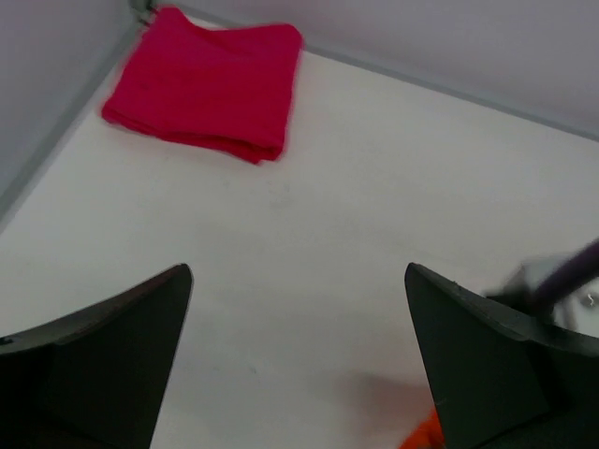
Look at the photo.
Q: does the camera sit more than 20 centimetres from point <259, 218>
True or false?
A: True
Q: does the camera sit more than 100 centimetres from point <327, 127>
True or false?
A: False
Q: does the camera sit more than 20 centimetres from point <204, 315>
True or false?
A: True
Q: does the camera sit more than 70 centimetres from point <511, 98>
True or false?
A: False
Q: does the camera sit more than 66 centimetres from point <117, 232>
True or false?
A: False
